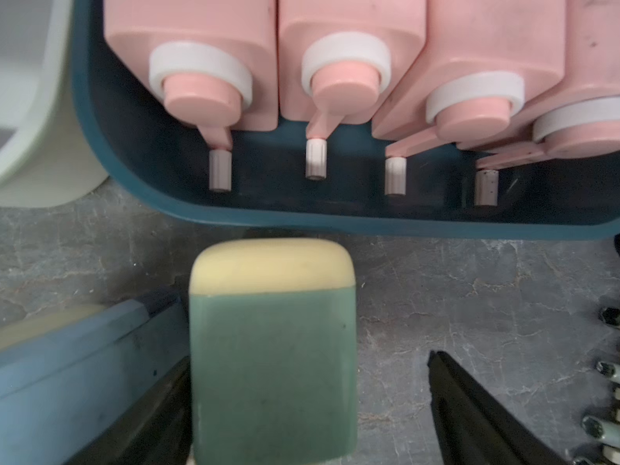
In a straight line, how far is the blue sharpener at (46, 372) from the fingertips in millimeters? 78 mm
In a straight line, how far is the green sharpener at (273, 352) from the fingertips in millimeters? 26 mm
